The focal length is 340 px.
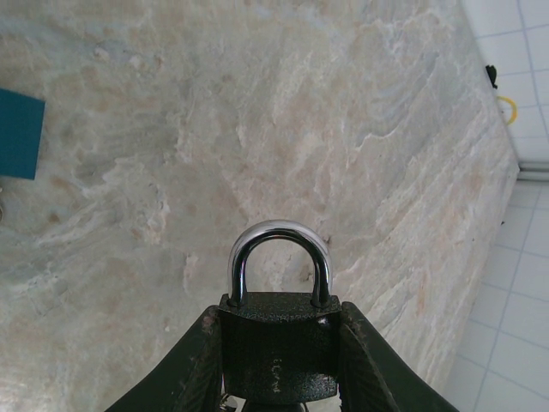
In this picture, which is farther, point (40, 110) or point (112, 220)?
point (112, 220)

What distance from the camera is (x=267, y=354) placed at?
88mm

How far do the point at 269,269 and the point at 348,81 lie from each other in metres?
0.17

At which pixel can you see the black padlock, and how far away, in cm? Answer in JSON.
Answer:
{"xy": [279, 352], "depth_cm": 8.7}

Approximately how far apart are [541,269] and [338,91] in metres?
0.53

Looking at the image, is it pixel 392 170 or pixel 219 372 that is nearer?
pixel 219 372

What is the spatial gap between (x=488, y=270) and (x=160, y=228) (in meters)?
0.63

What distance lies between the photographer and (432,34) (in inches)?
13.68

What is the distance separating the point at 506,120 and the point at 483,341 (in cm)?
37.5

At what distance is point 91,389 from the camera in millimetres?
183

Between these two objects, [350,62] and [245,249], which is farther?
[350,62]

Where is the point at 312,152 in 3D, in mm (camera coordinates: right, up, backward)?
(30, 43, -263)

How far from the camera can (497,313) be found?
1.877 feet

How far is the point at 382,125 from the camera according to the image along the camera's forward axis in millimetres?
314

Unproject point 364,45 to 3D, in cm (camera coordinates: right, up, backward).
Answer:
(7.7, 13.7, -28.3)

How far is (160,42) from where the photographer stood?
18.0 centimetres

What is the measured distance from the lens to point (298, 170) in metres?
0.26

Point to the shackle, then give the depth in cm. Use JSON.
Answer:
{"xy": [279, 232], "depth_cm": 9.1}

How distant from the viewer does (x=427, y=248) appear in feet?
1.33
